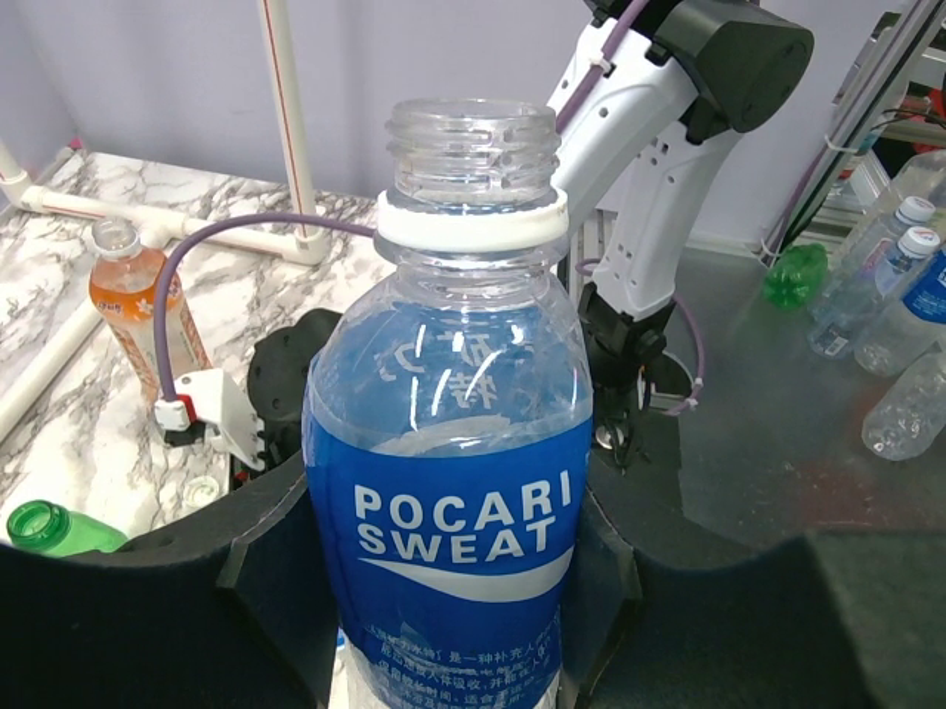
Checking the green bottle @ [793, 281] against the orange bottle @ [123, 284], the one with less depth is the orange bottle.
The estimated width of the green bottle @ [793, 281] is six centimetres.
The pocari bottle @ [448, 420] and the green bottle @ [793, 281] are eighty centimetres apart.
